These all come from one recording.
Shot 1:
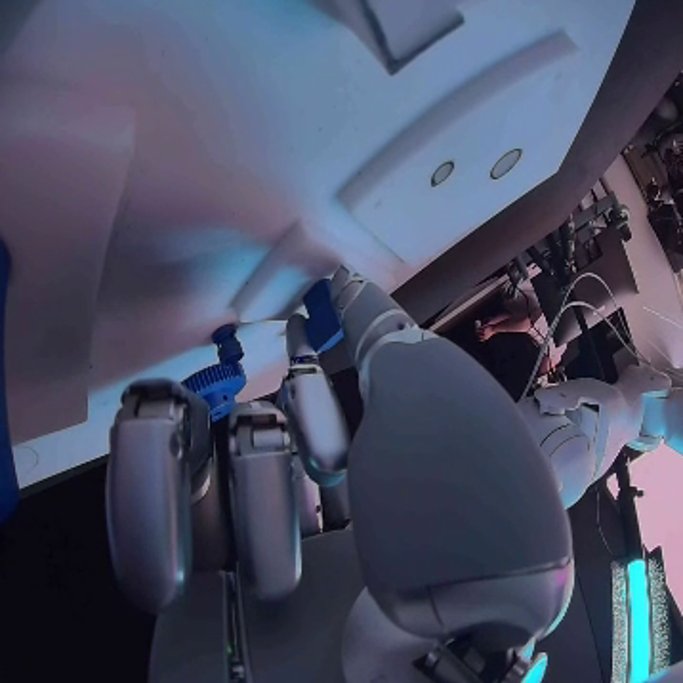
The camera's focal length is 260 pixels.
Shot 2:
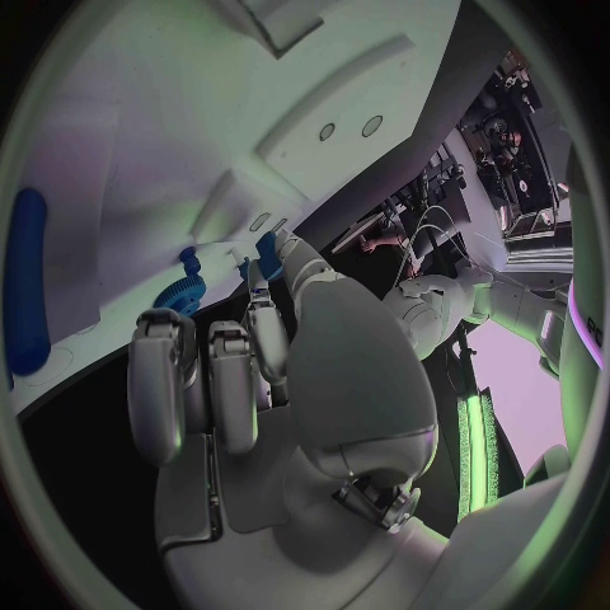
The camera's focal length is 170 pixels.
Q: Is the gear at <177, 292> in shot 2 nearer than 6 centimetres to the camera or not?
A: No
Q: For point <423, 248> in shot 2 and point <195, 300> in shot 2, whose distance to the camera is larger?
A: The more distant is point <423, 248> in shot 2.
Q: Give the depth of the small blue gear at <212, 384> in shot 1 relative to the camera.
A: Around 16.0 centimetres.
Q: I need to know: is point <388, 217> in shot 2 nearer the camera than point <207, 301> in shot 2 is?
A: No
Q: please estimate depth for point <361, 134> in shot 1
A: It's 7.7 centimetres away.
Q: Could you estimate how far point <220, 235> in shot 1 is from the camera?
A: Depth: 8.2 centimetres.
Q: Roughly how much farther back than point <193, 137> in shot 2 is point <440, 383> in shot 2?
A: Just about 146.3 centimetres.
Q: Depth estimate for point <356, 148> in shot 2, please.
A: 12.7 centimetres or so.
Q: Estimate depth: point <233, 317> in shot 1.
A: Its depth is about 13.3 centimetres.
